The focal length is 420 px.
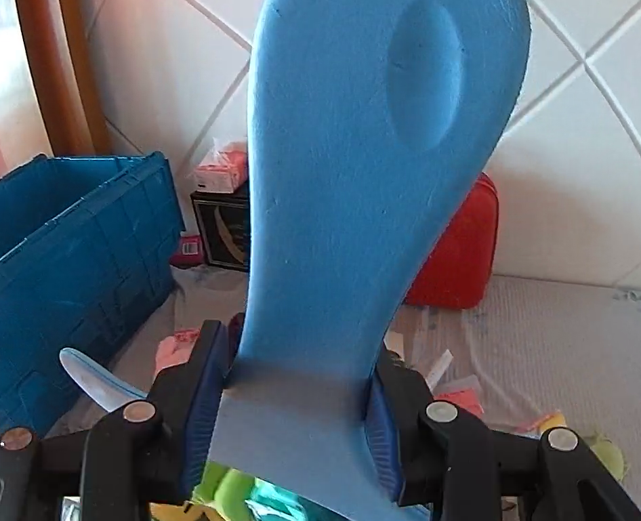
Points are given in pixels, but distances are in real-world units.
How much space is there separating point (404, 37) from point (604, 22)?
2.305 ft

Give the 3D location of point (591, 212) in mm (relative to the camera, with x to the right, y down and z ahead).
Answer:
(523, -80, 672)

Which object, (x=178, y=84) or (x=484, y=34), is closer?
(x=484, y=34)

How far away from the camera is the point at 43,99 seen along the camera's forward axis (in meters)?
0.785

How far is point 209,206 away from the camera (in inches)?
31.78

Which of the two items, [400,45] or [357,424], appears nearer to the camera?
[400,45]

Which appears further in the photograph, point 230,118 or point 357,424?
point 230,118

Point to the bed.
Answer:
(592, 365)

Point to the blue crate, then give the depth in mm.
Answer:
(70,257), 514 mm

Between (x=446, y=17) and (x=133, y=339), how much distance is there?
76.8 centimetres

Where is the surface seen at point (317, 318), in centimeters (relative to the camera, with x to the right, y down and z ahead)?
(-0.1, 1.3, 9.4)

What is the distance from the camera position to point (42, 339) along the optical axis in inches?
18.71

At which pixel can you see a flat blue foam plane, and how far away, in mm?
(355, 148), 76 mm

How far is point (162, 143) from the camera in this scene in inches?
36.22

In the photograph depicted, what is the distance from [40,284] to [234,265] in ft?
1.476

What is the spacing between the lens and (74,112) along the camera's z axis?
2.682 ft

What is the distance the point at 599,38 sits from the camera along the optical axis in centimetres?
49.8

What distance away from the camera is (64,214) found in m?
0.513

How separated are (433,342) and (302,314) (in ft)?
2.060

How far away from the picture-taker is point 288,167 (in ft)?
0.258
